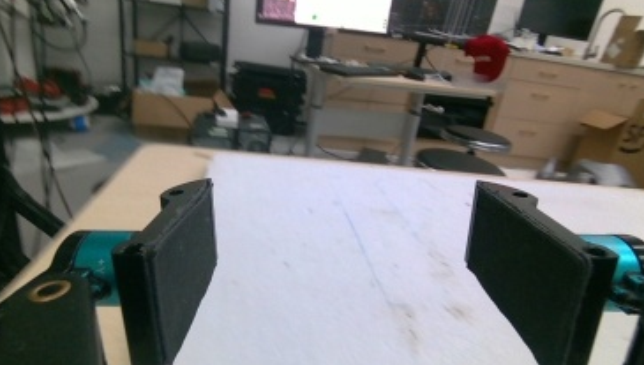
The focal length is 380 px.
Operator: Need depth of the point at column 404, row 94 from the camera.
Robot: 108.5 in
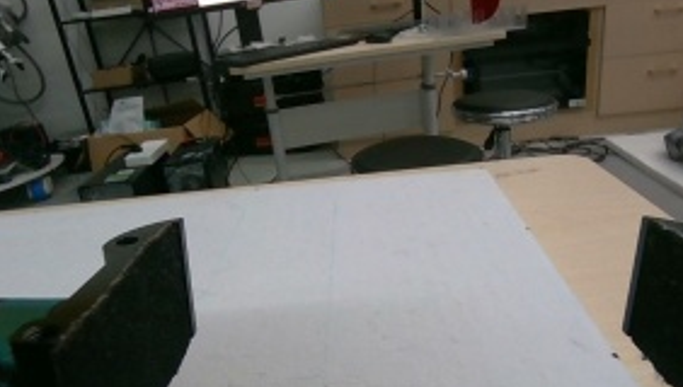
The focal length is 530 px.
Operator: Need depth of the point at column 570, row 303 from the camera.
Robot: 9.7 in
